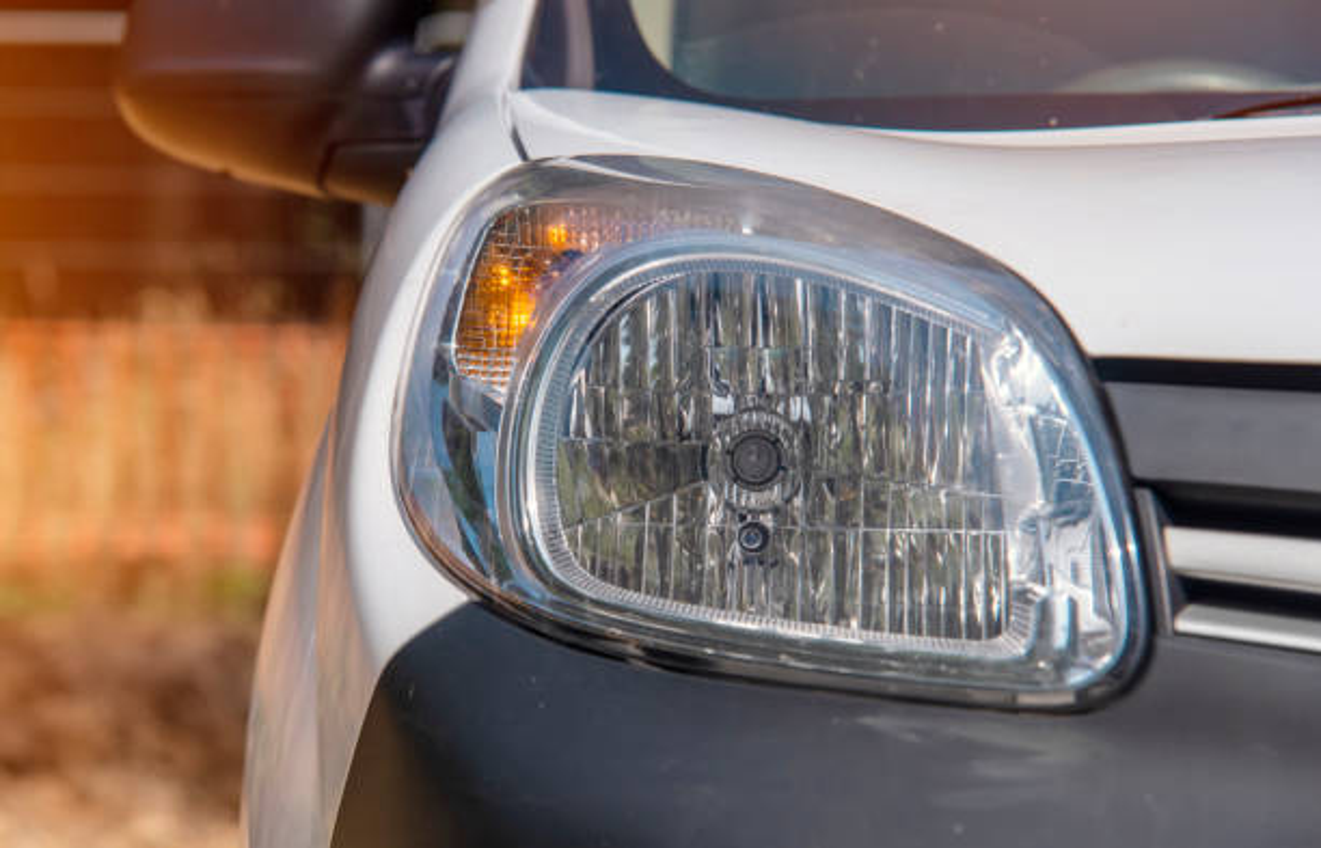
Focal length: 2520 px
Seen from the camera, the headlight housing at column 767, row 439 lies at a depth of 1.30m.
